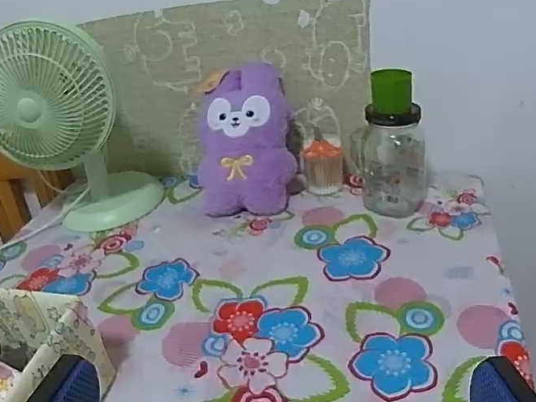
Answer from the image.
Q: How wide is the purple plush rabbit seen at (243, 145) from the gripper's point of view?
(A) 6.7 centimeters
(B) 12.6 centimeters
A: (B) 12.6 centimeters
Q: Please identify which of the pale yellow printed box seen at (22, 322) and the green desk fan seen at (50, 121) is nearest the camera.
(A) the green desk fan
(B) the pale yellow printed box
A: (B) the pale yellow printed box
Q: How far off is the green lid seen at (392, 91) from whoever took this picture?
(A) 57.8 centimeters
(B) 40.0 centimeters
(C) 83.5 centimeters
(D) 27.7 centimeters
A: (A) 57.8 centimeters
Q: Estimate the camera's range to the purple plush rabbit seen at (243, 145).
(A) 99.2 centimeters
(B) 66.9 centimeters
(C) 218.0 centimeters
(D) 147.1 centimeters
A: (B) 66.9 centimeters
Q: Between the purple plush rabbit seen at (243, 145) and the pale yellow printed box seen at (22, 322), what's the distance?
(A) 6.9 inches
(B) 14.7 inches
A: (B) 14.7 inches
